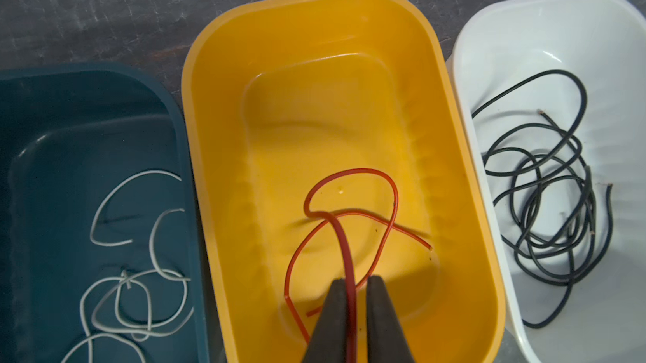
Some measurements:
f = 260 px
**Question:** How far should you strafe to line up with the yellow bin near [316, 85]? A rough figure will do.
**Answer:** Left by 3 centimeters

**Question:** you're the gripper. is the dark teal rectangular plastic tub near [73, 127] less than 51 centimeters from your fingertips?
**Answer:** Yep

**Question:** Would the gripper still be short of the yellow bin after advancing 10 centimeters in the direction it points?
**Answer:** Yep

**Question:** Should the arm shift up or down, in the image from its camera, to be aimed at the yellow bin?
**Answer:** Up

